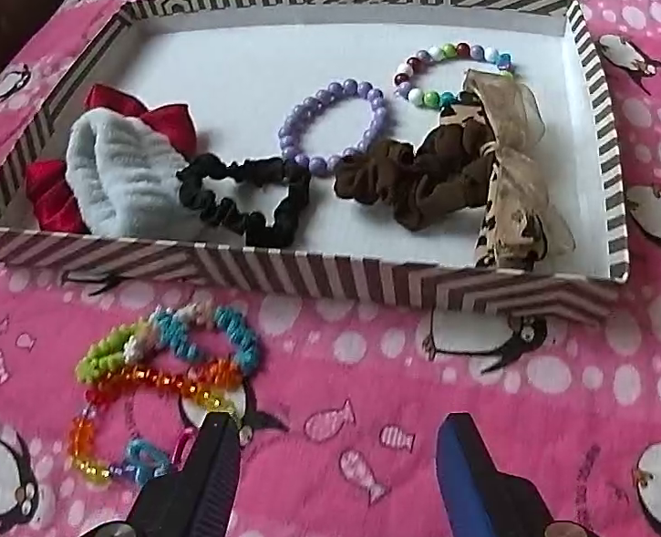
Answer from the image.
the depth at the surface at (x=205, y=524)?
8.9 centimetres
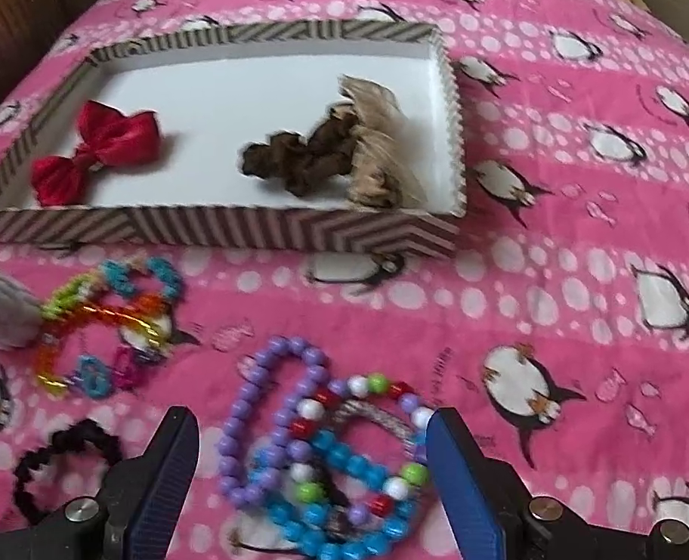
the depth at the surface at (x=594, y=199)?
27.5 centimetres
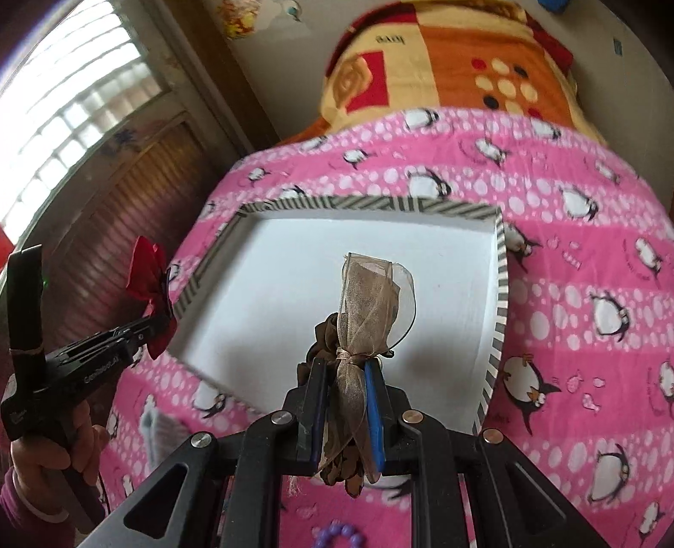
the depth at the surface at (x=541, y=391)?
13.6 centimetres
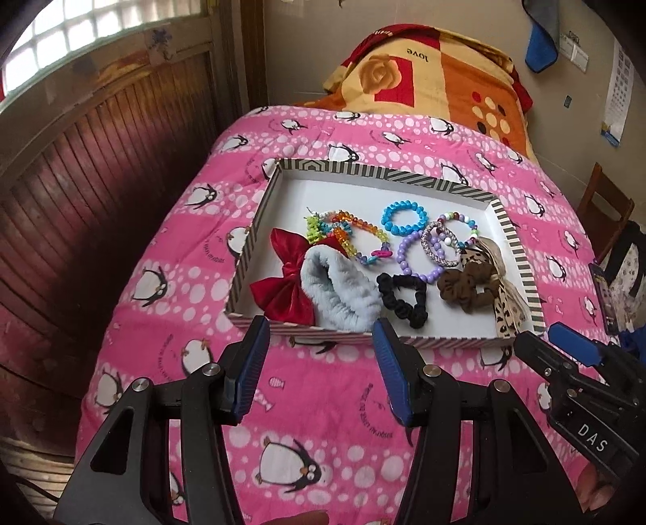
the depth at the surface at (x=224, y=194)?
30.9 centimetres
